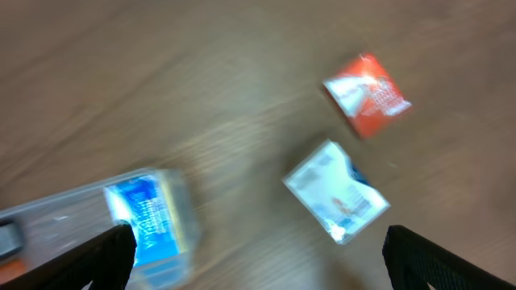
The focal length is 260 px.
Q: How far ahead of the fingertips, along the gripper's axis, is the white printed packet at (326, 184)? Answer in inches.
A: 8.2 in
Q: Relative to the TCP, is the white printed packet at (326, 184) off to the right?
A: Yes
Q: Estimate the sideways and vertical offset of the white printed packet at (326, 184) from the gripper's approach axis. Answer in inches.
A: Right by 3.5 in, then down by 4.4 in
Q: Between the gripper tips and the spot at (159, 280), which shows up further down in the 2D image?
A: The spot at (159, 280)
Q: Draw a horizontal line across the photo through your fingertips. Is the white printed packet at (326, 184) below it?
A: No
